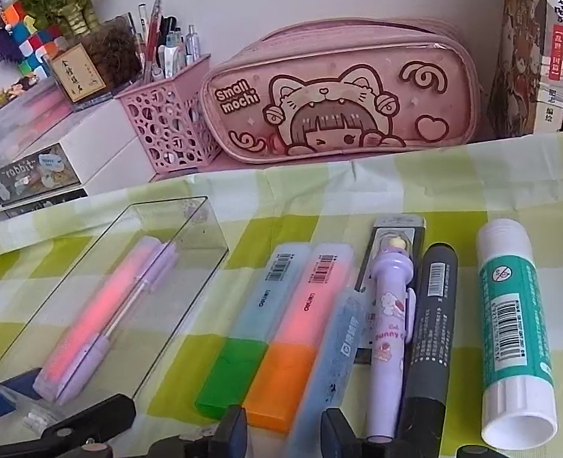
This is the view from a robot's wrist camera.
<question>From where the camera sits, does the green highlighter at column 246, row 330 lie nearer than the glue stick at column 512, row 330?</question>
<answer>no</answer>
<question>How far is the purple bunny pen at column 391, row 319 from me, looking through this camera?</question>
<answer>0.189 meters</answer>
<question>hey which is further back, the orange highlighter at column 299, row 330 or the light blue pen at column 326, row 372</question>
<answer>the orange highlighter</answer>
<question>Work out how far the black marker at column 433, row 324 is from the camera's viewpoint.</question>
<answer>0.183 meters</answer>
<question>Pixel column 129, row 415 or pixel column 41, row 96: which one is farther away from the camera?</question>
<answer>pixel column 41, row 96</answer>
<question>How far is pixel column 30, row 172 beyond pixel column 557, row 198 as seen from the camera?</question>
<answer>0.154 meters</answer>
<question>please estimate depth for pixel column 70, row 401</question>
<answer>0.219 meters</answer>
